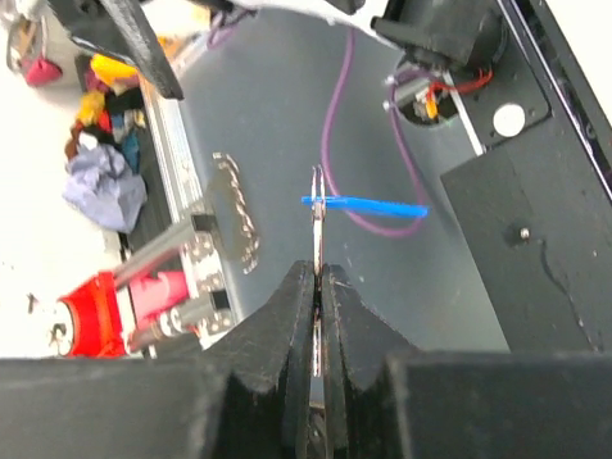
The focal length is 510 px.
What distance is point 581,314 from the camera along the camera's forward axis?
0.427 metres

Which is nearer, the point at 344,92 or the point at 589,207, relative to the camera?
the point at 589,207

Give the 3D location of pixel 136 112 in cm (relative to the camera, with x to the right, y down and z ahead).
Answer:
(-79.5, -55.4, 238.5)

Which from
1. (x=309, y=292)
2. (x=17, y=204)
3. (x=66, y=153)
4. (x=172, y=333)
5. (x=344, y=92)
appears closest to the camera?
(x=309, y=292)

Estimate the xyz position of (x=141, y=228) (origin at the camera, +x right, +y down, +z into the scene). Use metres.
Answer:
(-0.779, -0.005, 2.438)

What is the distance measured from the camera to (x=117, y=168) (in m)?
2.315

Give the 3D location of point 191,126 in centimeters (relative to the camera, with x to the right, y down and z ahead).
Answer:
(-18.1, -16.5, 80.6)

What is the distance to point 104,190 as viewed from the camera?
2.283 meters

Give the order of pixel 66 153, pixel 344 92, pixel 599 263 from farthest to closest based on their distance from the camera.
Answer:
pixel 66 153, pixel 344 92, pixel 599 263

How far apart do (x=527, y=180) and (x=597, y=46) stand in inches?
5.03

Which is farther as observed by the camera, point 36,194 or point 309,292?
point 36,194

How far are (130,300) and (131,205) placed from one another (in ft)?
5.127

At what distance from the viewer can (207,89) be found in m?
0.782

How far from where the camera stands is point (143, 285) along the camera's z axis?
2.896ft

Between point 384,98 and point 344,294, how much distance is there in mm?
487

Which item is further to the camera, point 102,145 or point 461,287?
point 102,145

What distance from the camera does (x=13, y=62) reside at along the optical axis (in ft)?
7.882

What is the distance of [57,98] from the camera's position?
249.7 cm

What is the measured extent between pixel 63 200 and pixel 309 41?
2018 mm

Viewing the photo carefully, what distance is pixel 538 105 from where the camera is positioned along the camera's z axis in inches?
17.53

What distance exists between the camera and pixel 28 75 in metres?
2.362

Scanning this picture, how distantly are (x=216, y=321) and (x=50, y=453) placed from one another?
0.731 m

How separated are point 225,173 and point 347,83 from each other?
0.242 meters
